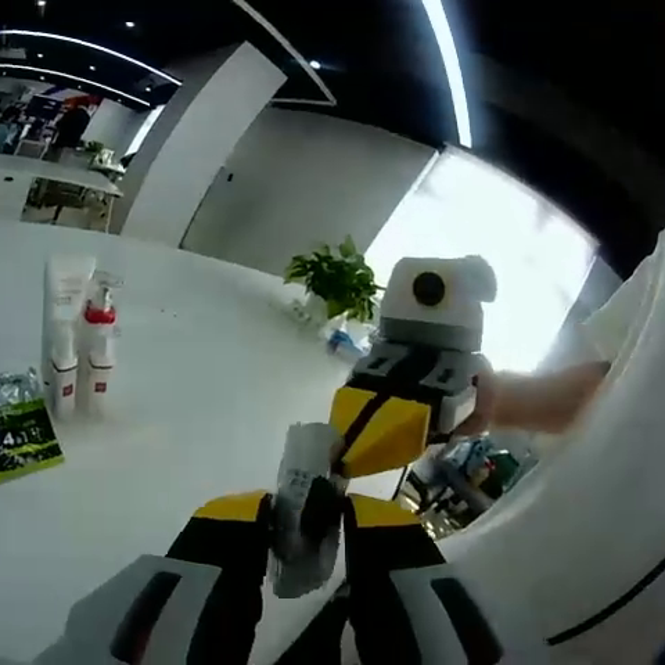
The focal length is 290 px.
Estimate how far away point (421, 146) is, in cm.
207.6
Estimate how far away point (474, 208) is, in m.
1.979
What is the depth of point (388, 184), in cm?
225.5
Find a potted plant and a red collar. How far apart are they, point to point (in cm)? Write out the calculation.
Potted plant: pixel (335, 277), depth: about 104.5 cm
Red collar: pixel (100, 316), depth: about 25.6 cm
Gap across the image: about 41.2 cm
Depth gap = 104.5 - 25.6 = 78.9 cm
Total distance = sqrt(gap across the image^2 + depth gap^2) = sqrt(41.2^2 + 78.9^2) = 89.0 cm
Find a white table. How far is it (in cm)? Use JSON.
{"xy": [176, 416], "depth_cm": 38.2}
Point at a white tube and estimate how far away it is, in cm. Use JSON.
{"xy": [65, 326], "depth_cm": 22.1}
